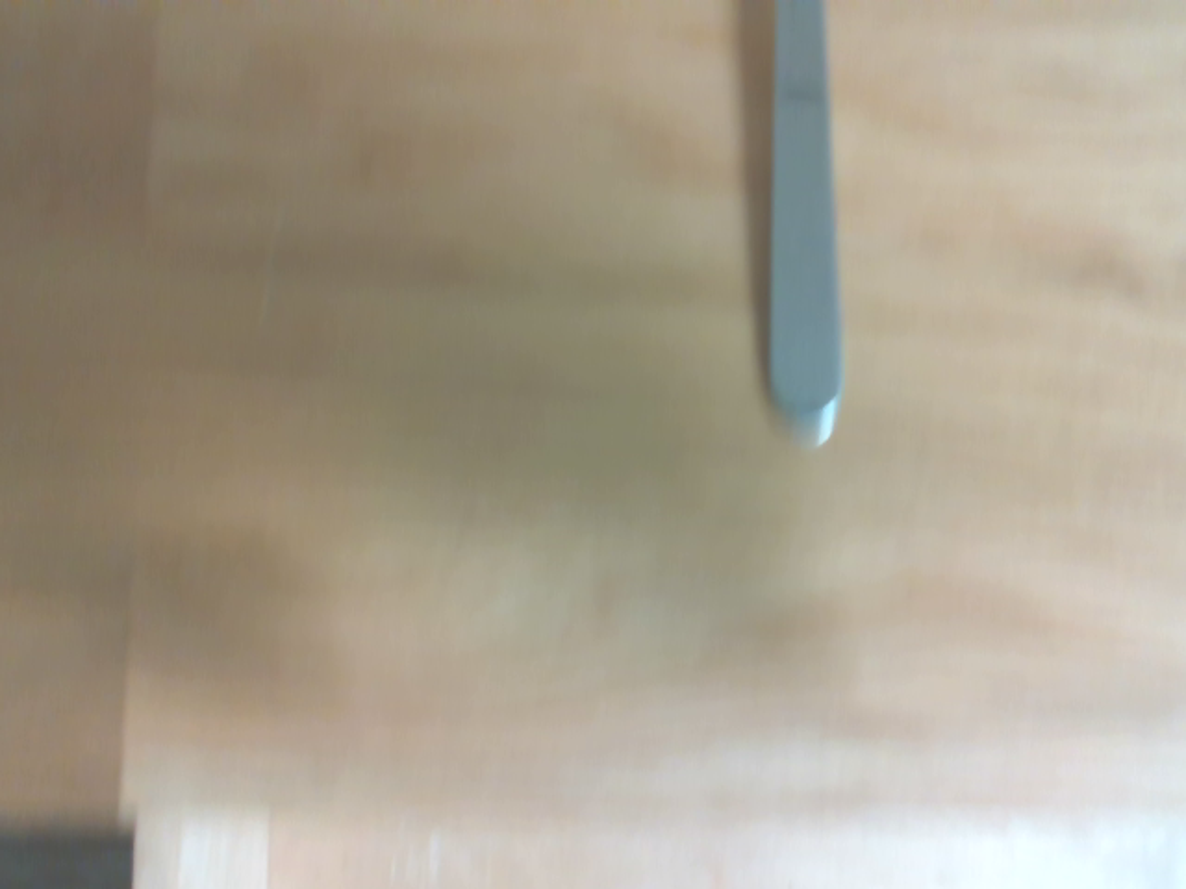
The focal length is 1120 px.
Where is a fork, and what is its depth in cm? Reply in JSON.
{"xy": [805, 258], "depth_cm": 20.5}
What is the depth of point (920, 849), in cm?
19.9
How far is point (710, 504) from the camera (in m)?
0.202
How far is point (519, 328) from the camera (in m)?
0.204
